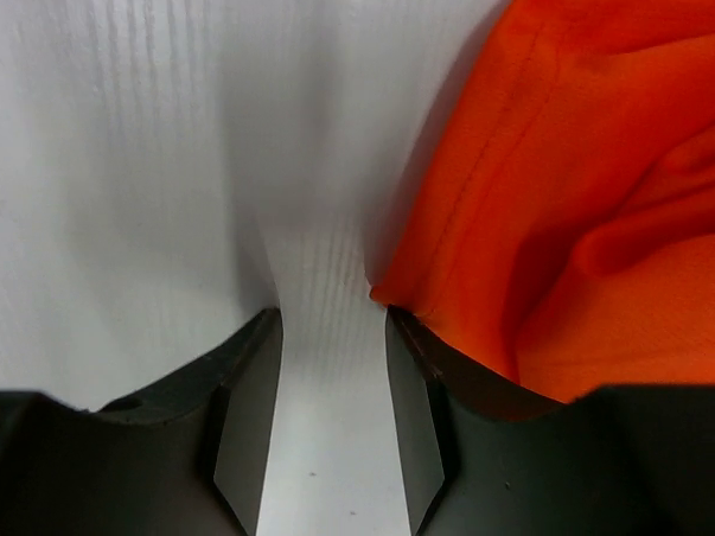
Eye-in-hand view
Robot, how far are your fingertips from the orange cloth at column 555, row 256?
The orange cloth is 68 mm away.
